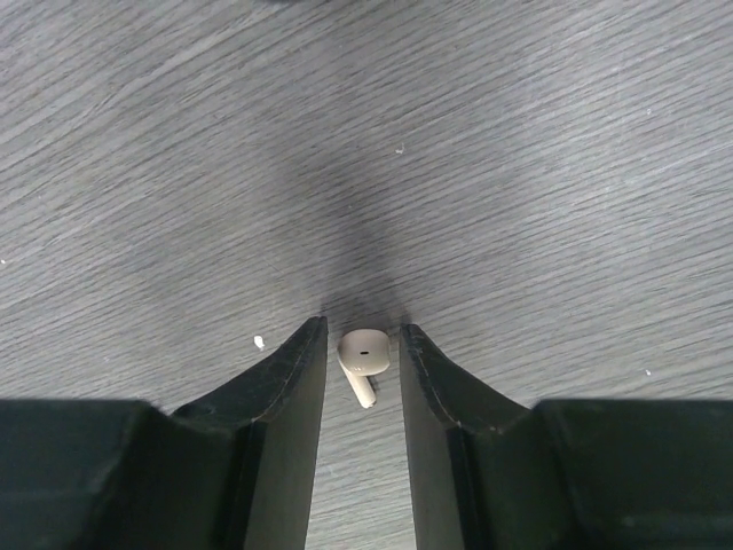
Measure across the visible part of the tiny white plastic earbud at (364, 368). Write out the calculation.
Physical size ≈ 1.5 cm
Edges: (343, 368), (386, 368)
Size in pixels = 386 - 343 = 43 px
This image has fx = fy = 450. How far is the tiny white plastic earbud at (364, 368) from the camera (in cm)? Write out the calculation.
Distance = focal length · physical size / size in pixels = 450 · 1.5 / 43 = 15.7 cm
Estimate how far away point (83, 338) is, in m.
0.17
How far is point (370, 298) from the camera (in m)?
0.15
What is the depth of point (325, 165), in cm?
13.7
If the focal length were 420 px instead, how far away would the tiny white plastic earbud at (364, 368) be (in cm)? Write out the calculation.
Distance = focal length · physical size / size in pixels = 420 · 1.5 / 43 = 14.7 cm
